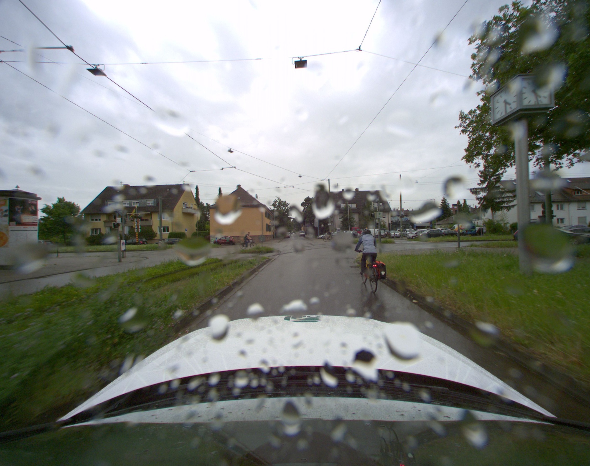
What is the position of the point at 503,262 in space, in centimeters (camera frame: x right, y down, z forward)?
(607, 90, 656)

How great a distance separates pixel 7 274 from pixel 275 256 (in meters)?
12.5

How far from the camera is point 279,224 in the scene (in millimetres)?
65337

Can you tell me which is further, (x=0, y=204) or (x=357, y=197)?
(x=357, y=197)

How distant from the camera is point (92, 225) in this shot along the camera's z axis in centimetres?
4545

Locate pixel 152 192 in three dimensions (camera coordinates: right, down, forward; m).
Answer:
(-32.51, -8.56, 48.84)

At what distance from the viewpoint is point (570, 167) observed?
50.7ft

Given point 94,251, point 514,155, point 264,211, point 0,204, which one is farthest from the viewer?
point 264,211

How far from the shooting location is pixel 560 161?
43.1 feet

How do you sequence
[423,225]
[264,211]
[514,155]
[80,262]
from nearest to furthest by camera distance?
1. [514,155]
2. [80,262]
3. [264,211]
4. [423,225]

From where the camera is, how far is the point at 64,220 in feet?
129

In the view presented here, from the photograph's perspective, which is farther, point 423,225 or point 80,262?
point 423,225

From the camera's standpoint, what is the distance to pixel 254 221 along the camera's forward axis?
4152cm

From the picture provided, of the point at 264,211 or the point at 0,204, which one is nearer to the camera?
the point at 0,204

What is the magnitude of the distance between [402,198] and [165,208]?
46.6 meters

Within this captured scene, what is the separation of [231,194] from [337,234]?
73.2 ft

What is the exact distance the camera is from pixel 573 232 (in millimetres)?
16848

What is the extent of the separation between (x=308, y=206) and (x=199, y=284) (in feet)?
188

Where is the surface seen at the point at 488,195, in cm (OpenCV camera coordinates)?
(3700, -698, 4321)

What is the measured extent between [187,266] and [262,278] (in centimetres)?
494

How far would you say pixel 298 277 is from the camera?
7.70 m

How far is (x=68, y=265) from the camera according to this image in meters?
12.9

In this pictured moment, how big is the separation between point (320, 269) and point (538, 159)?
50.7ft
